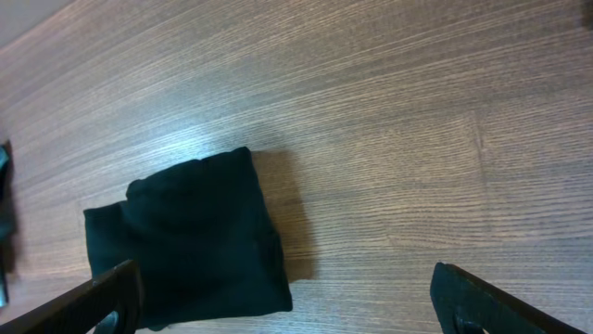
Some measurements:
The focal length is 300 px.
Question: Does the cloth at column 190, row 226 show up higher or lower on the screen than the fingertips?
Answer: higher

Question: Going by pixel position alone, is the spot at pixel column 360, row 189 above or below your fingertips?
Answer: above

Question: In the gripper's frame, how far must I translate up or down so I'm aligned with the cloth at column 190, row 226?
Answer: down by 8.4 centimetres

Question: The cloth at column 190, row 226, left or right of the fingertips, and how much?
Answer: left by 9.0 centimetres

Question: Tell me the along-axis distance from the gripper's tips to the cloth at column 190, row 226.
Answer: 14.1 centimetres

